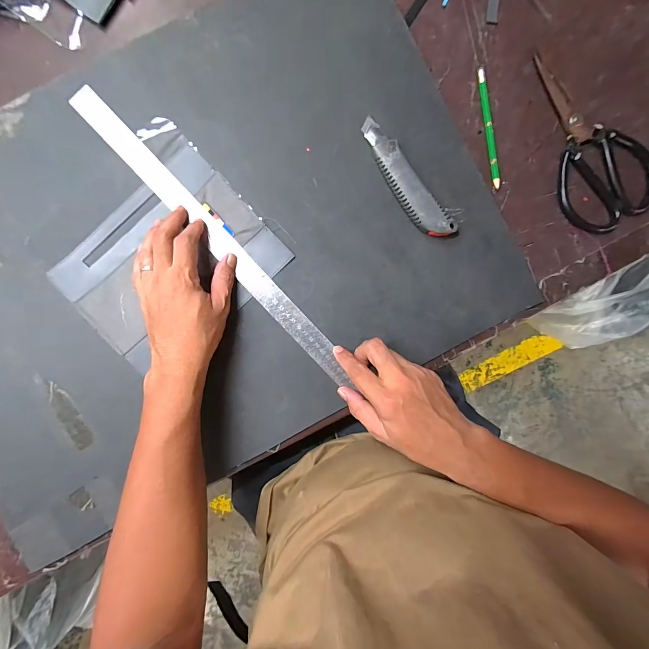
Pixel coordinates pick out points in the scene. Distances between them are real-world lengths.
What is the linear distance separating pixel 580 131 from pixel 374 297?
304 millimetres

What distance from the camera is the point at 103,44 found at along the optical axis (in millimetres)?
365

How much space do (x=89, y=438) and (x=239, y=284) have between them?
0.807 ft

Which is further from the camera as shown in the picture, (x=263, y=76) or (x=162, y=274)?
(x=263, y=76)

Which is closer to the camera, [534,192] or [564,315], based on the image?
[534,192]

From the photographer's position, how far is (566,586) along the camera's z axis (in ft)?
0.706

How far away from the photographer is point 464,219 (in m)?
0.380

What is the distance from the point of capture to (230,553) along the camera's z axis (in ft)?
3.868

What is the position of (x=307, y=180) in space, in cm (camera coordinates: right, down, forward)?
(-1.9, -16.7, 37.4)

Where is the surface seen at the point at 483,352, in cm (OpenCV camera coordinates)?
(58.2, 10.2, 118.3)

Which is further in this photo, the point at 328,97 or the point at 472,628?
the point at 328,97

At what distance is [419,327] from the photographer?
382 mm

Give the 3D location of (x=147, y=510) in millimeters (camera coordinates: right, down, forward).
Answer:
(-160, 168, 292)

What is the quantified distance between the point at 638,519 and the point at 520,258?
0.277 m

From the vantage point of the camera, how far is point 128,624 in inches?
10.17

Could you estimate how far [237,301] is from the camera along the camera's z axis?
0.374m

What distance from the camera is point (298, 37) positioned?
0.372 metres

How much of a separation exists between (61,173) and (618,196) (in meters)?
0.647

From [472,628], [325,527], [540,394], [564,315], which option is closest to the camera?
[472,628]

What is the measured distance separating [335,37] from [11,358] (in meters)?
0.523

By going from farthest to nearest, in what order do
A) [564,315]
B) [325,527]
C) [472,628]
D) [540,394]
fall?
[540,394] → [564,315] → [325,527] → [472,628]

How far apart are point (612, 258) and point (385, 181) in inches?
11.29

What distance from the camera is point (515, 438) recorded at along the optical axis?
4.018 ft
